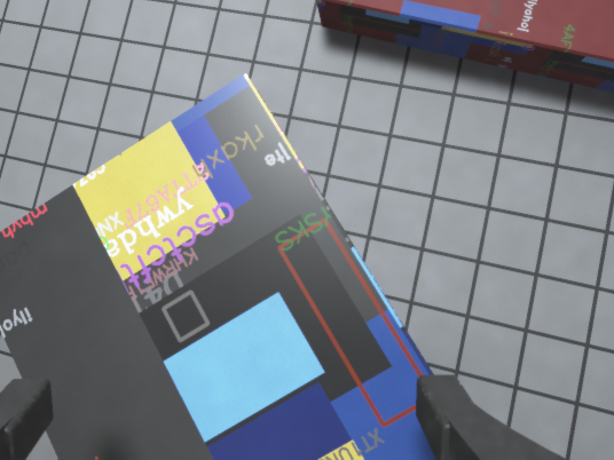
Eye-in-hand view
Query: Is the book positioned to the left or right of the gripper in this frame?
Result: left
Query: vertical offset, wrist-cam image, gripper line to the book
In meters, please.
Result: up 0.005
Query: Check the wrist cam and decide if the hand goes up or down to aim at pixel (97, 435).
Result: down
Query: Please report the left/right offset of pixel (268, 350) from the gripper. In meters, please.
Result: right 0.009
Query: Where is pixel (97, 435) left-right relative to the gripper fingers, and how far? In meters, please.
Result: left 0.049
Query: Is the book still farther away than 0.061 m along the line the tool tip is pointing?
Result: No
